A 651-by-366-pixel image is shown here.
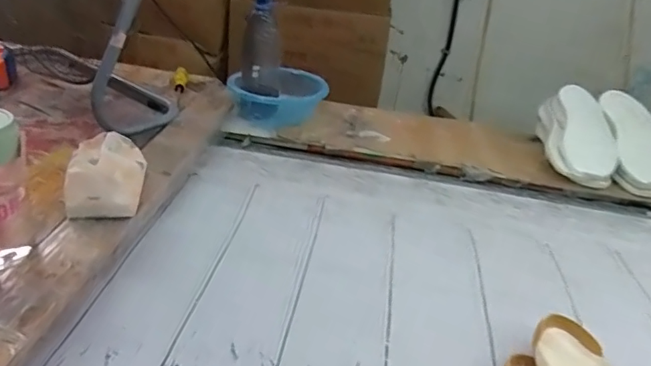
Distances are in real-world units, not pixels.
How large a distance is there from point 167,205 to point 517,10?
5.654 feet

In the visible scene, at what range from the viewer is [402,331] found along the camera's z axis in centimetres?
67.4

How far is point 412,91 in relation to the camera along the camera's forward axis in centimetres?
244.3

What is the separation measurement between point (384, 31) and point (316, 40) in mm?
277

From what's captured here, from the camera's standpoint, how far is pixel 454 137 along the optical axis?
1.21 meters

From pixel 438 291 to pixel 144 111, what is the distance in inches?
30.30

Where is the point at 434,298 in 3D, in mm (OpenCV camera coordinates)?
(150, 159, 732)

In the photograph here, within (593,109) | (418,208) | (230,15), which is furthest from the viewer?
(230,15)

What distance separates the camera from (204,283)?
718mm

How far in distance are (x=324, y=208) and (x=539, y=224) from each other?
381mm

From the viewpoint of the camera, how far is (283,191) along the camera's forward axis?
0.95m

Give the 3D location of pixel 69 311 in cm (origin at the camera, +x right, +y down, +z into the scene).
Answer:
(-30.1, 15.0, 60.8)

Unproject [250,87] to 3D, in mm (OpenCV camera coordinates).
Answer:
(-165, -208, 1118)

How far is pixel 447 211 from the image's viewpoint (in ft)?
3.09

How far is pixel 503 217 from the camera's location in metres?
0.95

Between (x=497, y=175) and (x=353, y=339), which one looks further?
(x=497, y=175)

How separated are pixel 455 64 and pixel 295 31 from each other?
0.79 m

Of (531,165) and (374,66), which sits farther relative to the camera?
(374,66)

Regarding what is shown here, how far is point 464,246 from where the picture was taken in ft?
2.80

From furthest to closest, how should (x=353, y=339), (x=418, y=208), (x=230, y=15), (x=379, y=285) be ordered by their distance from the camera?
(x=230, y=15), (x=418, y=208), (x=379, y=285), (x=353, y=339)

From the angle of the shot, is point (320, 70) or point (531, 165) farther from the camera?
point (320, 70)

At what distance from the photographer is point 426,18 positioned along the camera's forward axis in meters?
2.31

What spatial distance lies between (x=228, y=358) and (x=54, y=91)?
84.7 cm
